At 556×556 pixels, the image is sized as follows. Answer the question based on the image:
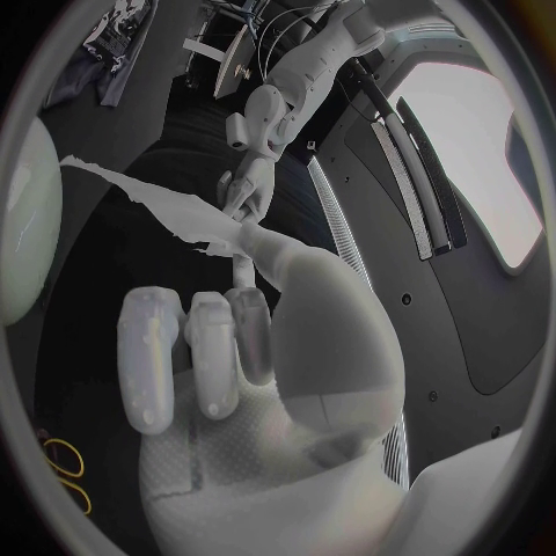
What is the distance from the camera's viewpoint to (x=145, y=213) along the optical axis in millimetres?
566

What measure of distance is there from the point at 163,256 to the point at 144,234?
0.134m

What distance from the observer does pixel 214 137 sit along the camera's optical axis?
47.60 inches

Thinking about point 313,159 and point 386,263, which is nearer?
point 386,263

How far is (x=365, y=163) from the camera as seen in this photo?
5.016 feet

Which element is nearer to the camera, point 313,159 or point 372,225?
point 372,225

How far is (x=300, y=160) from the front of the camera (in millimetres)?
2498

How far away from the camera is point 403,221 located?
1.101m

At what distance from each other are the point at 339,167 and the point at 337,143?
1.470ft

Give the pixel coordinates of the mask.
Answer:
(174, 211)

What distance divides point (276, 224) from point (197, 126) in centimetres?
113.0

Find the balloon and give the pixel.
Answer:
[23,232]

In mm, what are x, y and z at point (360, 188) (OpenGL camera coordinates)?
(1031, 850, -1570)

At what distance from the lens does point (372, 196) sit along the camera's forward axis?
142.4 centimetres

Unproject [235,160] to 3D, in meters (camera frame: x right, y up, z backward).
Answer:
(-0.341, 0.838, -1.219)

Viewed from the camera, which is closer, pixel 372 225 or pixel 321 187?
pixel 372 225

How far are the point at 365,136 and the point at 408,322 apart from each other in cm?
187.2

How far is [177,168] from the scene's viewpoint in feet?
2.606

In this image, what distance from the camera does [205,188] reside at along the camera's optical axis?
874 mm
